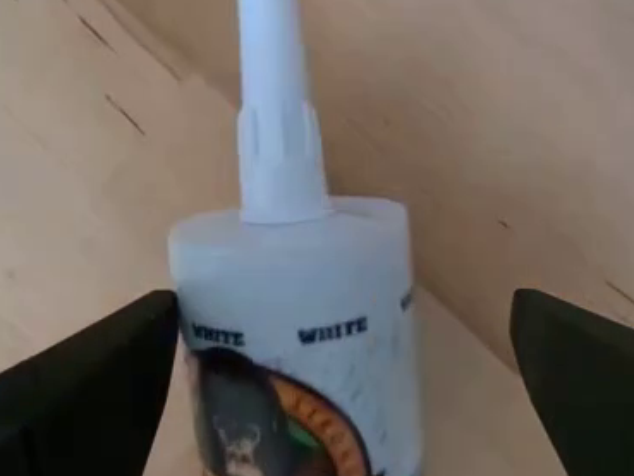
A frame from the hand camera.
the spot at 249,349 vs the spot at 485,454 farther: the spot at 485,454
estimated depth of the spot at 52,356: 0.075 meters
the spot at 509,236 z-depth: 0.132 meters
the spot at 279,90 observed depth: 0.105 meters
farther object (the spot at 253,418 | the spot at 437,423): the spot at 437,423
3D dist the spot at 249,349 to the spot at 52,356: 0.033 meters
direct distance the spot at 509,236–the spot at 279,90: 0.065 meters
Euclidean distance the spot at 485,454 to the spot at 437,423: 0.014 meters
